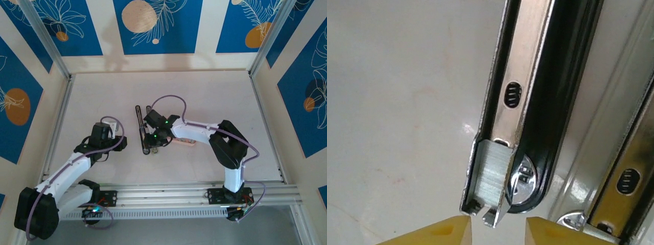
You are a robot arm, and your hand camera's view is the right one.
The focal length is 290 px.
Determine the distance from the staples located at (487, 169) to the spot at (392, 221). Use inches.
4.3
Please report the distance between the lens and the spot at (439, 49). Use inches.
5.6
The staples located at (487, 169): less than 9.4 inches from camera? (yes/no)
Yes
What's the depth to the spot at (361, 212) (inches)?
7.8
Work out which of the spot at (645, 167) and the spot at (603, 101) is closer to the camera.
spot at (645, 167)
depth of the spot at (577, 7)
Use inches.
4.1
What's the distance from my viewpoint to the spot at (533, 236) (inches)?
3.0
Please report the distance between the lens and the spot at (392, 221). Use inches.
7.3
